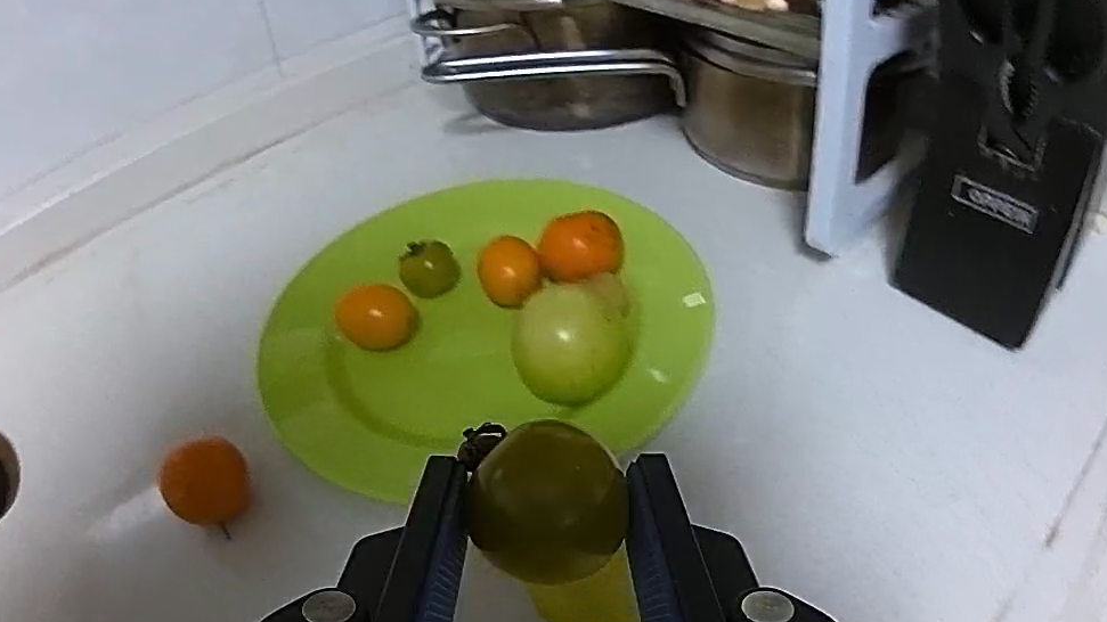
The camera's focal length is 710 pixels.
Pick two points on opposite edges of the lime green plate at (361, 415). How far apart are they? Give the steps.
Actual span ≈ 21.6 cm
Opposite edges: (259, 383), (708, 281)
Apparent span = √((708 − 259)² + (383 − 281)²) = 460 px
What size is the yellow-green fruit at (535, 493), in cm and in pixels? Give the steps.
Actual span ≈ 2.7 cm
Opposite edges: (492, 450), (605, 563)
Apparent span = √((605 − 492)² + (563 − 450)²) = 160 px
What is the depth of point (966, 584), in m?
0.21
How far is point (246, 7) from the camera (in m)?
0.49
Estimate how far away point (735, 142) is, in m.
0.41
